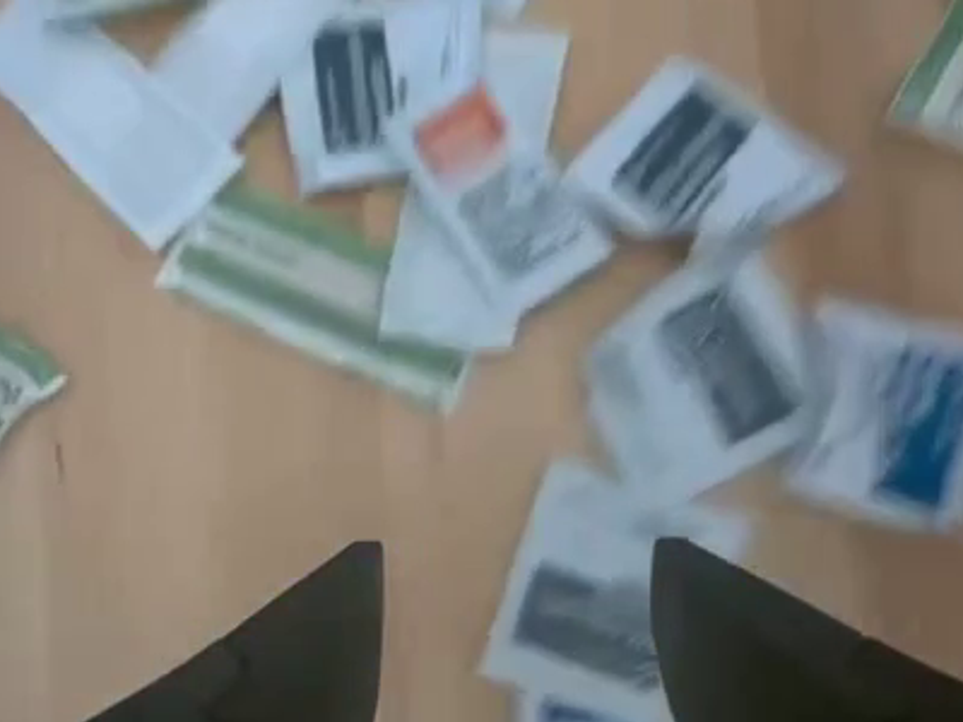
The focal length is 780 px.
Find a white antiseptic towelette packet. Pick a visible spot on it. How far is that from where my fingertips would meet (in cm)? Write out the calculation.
Where the fingertips would meet: pixel (526, 569), depth ~ 10.9 cm
White antiseptic towelette packet: pixel (571, 646), depth ~ 19.0 cm
Forward = object depth - fingertip depth = 19.0 - 10.9 = 8.1 cm
Right of the fingertips ~ 1.9 cm
Down from the fingertips ~ 3.2 cm
Distance = sqrt(forward**2 + right**2 + down**2) = sqrt(8.1**2 + 1.9**2 + 3.2**2) = 8.9 cm
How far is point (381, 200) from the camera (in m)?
0.206
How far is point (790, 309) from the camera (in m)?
0.194
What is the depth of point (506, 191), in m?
0.198
